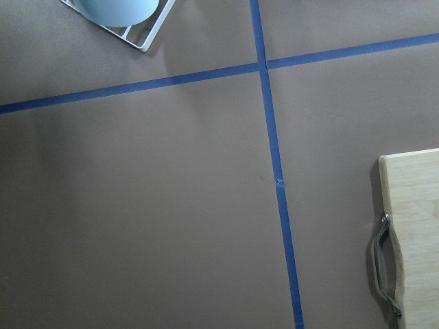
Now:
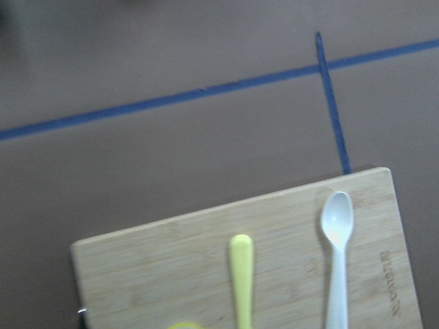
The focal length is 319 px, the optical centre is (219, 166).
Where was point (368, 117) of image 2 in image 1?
out of view
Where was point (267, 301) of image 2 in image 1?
out of view
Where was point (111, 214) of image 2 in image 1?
[411, 135]
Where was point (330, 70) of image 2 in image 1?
out of view
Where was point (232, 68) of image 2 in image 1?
out of view
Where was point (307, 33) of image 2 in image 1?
out of view
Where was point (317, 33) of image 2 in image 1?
out of view
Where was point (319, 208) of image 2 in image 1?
out of view
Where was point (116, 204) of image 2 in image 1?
[416, 127]
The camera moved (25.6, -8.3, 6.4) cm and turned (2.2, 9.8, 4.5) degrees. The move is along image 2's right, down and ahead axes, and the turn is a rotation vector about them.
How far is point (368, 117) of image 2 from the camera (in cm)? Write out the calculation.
In image 1: out of view, so can't triangulate
Estimated depth ≈ 35.4 cm
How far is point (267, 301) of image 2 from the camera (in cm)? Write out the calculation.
In image 1: out of view, so can't triangulate
Estimated depth ≈ 31.9 cm
